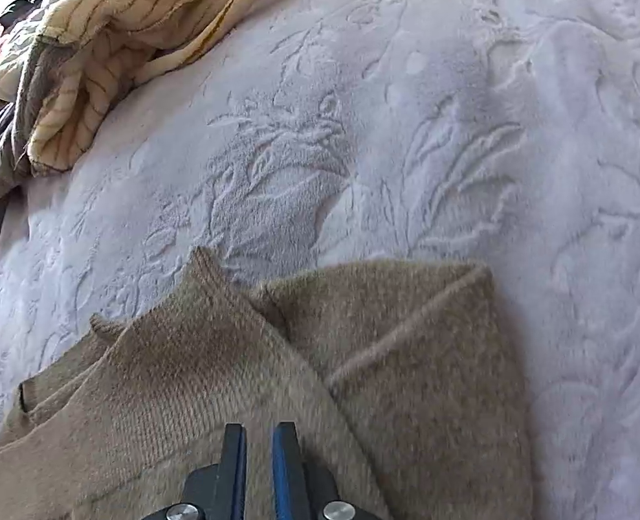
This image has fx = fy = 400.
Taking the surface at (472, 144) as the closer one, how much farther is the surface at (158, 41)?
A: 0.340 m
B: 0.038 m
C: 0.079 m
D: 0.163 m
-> D: 0.163 m
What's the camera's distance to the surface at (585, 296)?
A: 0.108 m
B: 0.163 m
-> A: 0.108 m
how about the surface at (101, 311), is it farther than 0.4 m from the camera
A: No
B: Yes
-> A: No
